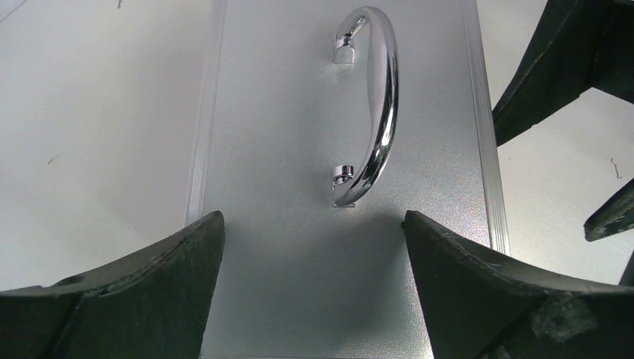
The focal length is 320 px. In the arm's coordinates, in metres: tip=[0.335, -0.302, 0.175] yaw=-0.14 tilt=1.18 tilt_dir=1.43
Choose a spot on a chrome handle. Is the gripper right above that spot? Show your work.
Chrome handle: pixel (351, 185)
Spot straight below the gripper: (315, 219)
Offset right in the image ≈ 0.014 m
Offset up in the image ≈ 0.006 m
Image right, in the arm's axes = (cos(yaw), sin(yaw)) = (cos(-0.14), sin(-0.14)) = (0.990, -0.140)
Image up, in the arm's axes = (-sin(yaw), cos(yaw)) = (0.140, 0.990)
Move = offset right × image right + offset up × image up = 0.014 × (0.990, -0.140) + 0.006 × (0.140, 0.990) = (0.015, 0.004) m
New position = tip + move = (0.335, -0.302) + (0.015, 0.004) = (0.350, -0.298) m
Length of the move = √(0.015² + 0.004²) = 0.016 m
Lined up (within 0.02 m)? 0.016 < 0.02, so yes
